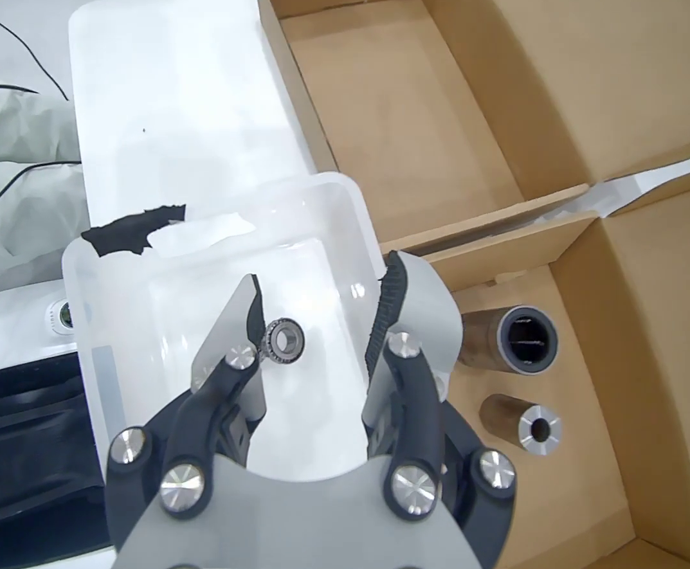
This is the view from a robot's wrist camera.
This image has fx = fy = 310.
Q1. Can you tell if the bushing located at x=521, y=423 is more than 10 cm away from the camera?
A1. Yes

Q2. Can you tell if the small bearing located at x=285, y=339 is more than 50 cm away from the camera?
A2. No

Q3. Can you tell if the sleeve located at x=505, y=343 is more than 10 cm away from the camera?
A3. Yes

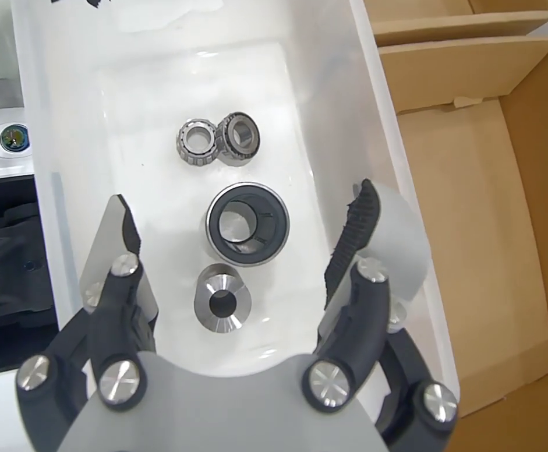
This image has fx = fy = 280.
Q4. Can you tell if the silver cone-shaped bushing located at x=222, y=303 is more than 9 cm away from the camera?
A4. Yes

Q5. Can you tell if the point at x=376, y=147 is more than 20 cm away from the camera?
A5. No

Q6. Can you tell if the point at x=227, y=42 is more than 50 cm away from the camera?
A6. No

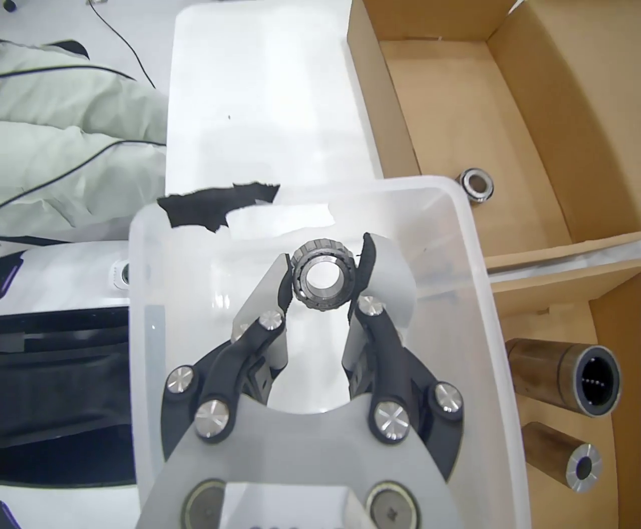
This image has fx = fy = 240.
Q7. Can you tell if the point at x=93, y=313 is more than 60 cm away from the camera?
A7. No

Q8. Can you tell if the point at x=136, y=354 is more than 8 cm away from the camera?
A8. Yes

Q9. Can you tell if the point at x=436, y=250 is more than 20 cm away from the camera?
A9. No

